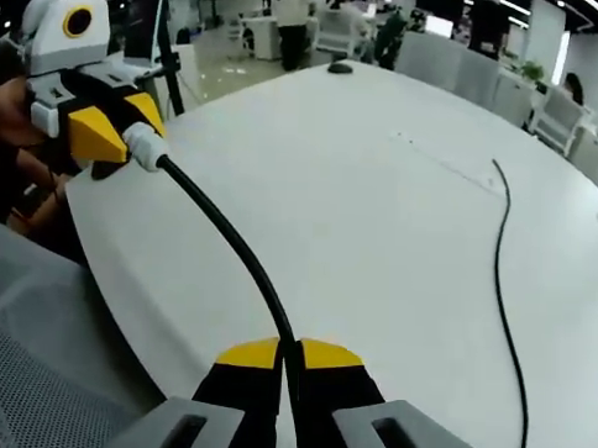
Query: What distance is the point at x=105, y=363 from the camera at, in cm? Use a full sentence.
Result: In camera coordinates, the point at x=105, y=363 has a depth of 19.9 cm.
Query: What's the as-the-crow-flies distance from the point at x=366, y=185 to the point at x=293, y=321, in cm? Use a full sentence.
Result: In the real scene, the point at x=366, y=185 and the point at x=293, y=321 are separated by 24.6 cm, point to point.
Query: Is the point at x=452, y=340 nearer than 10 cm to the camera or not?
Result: No.
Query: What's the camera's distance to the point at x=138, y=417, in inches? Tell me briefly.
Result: The point at x=138, y=417 sits 6.7 in from the camera.
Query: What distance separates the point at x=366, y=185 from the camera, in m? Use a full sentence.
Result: Seen from the camera, the point at x=366, y=185 lies at a depth of 0.405 m.
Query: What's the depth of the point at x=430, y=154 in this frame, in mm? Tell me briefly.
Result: The point at x=430, y=154 is at a depth of 482 mm.
